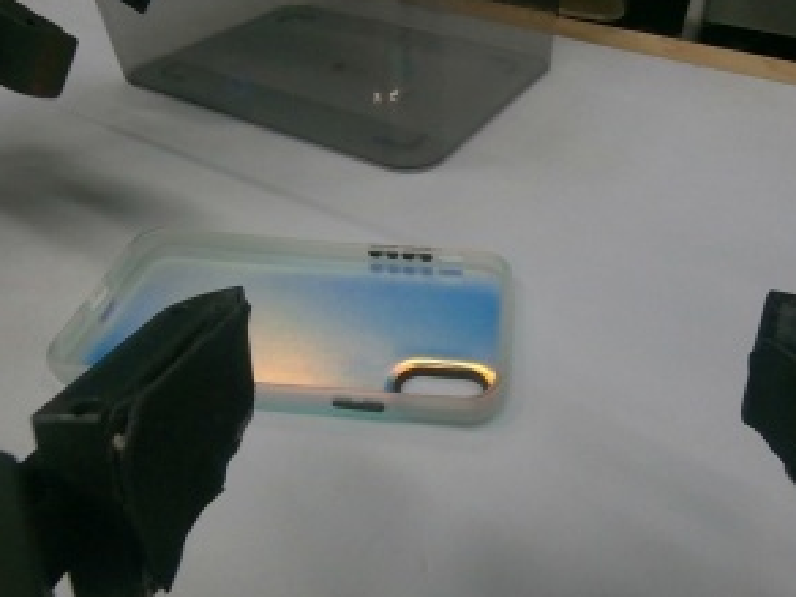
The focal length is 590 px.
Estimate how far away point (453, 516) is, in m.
0.158
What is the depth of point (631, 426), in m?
0.178
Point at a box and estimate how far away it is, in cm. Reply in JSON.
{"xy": [369, 55], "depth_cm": 25.1}
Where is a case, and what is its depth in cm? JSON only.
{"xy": [380, 320], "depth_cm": 21.1}
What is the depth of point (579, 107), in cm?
33.3
